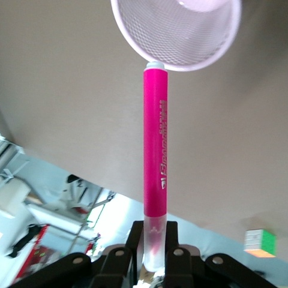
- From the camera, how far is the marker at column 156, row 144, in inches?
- 5.4 inches
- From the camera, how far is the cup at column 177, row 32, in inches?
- 8.1 inches
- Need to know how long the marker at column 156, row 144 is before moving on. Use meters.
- 0.125 meters
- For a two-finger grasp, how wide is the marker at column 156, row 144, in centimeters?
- 1.4 centimeters
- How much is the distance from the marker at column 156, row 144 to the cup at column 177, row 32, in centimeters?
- 12.1 centimeters
